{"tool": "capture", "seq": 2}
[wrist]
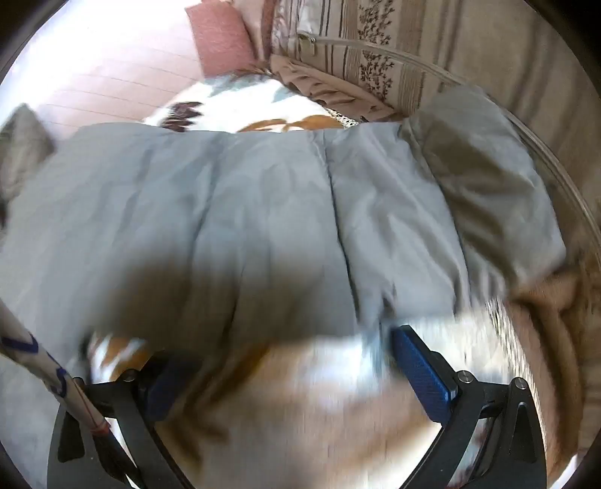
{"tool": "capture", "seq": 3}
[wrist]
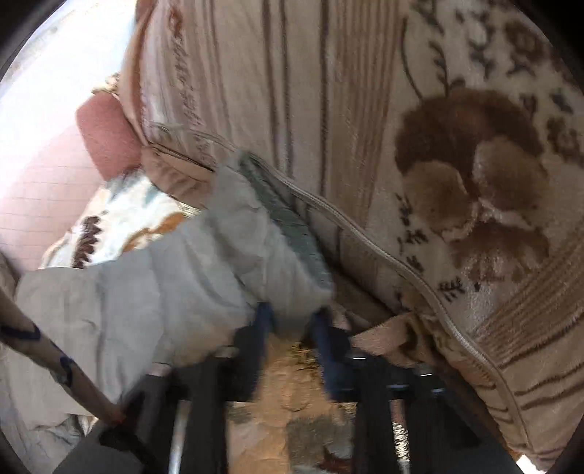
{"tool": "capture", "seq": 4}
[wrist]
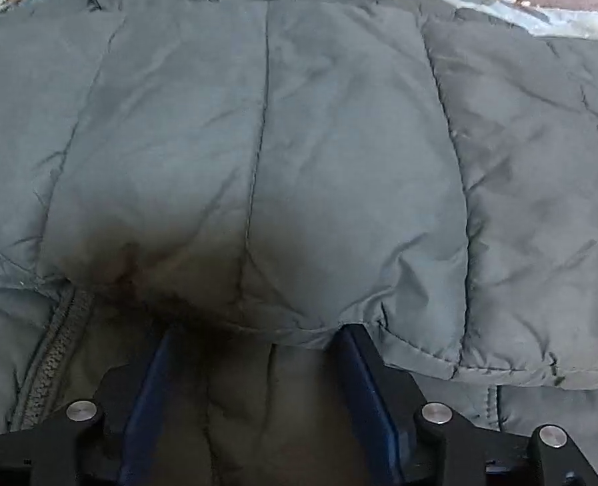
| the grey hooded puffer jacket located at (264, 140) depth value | 12.9 cm. |
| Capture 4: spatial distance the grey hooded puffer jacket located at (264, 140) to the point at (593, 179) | 12.8 cm. |
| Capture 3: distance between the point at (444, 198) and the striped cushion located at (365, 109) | 4.6 cm. |
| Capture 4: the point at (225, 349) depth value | 11.6 cm. |
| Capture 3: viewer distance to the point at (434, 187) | 6.8 cm. |
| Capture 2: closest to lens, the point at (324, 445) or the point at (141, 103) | The point at (324, 445). |
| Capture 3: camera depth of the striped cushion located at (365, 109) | 7.2 cm. |
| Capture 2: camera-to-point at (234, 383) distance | 9.6 cm. |
